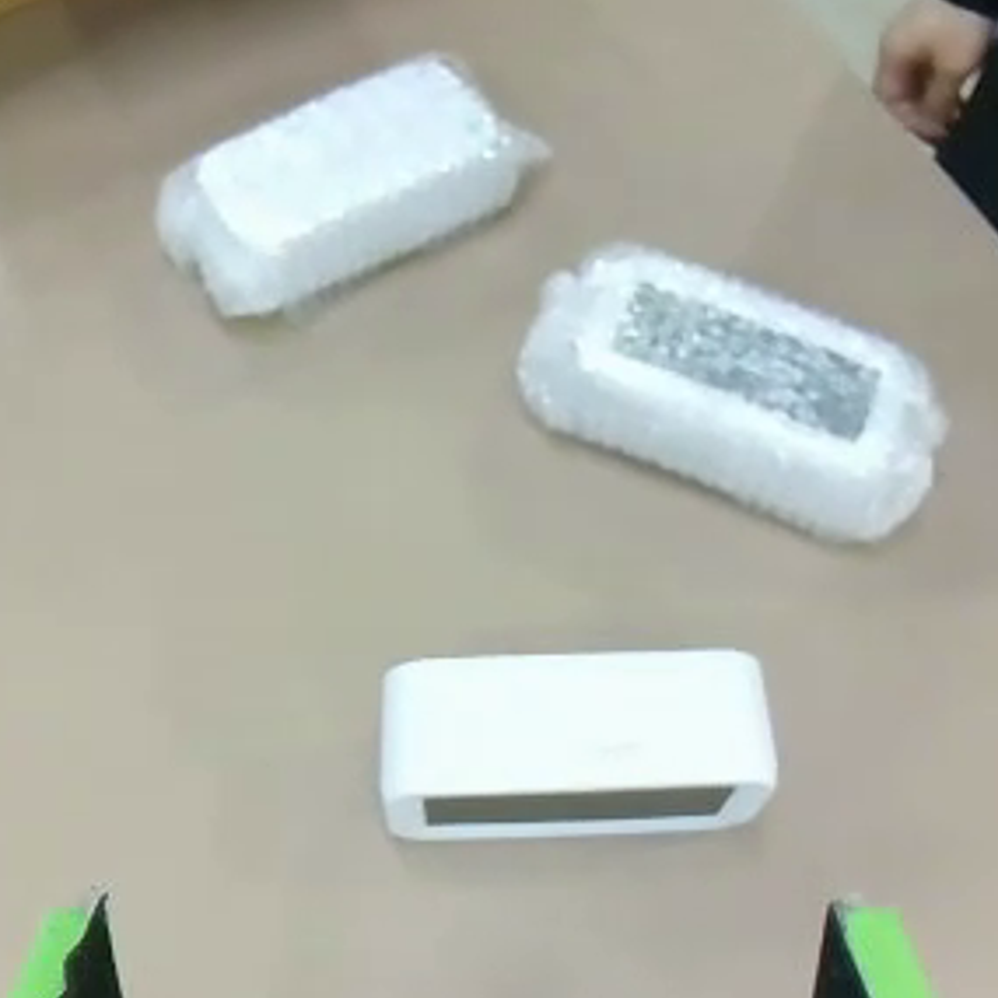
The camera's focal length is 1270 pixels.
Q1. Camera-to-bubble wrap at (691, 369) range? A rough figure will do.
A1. 50 centimetres

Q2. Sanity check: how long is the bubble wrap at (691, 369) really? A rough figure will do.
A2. 17 centimetres

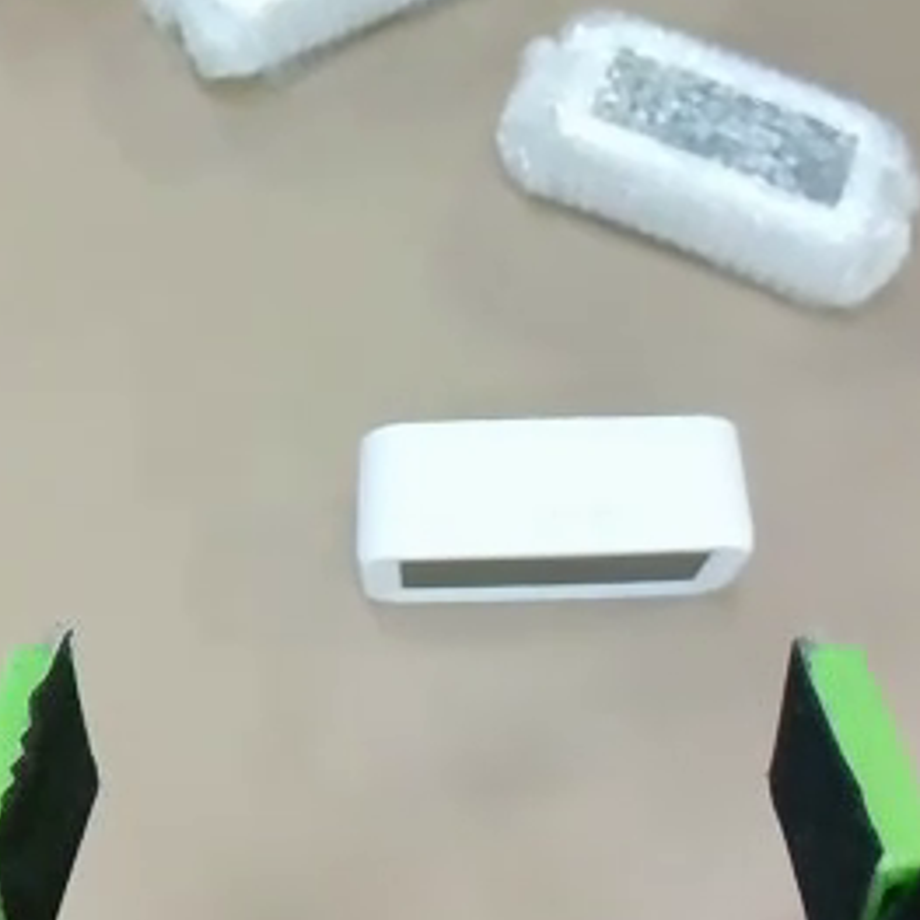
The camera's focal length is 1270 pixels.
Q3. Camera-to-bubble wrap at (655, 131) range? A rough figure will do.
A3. 51 centimetres

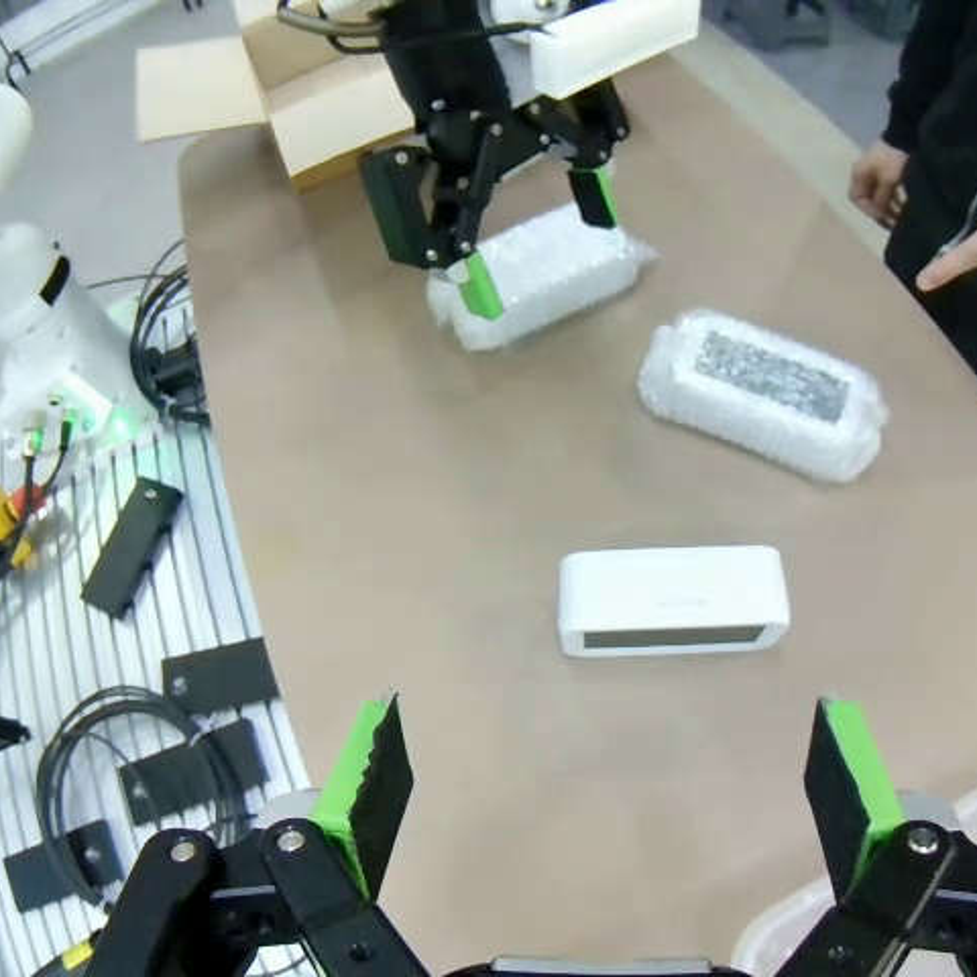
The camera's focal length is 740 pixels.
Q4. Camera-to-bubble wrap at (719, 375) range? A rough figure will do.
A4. 50 centimetres

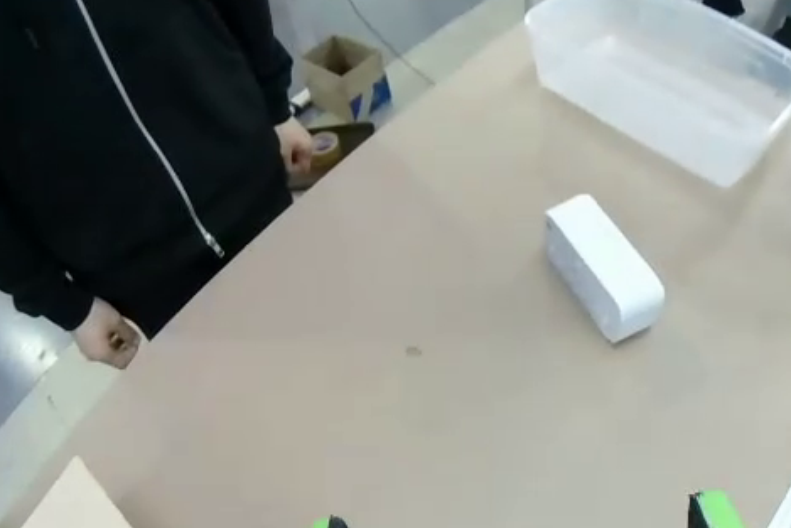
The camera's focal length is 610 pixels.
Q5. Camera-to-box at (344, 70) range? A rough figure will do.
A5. 202 centimetres

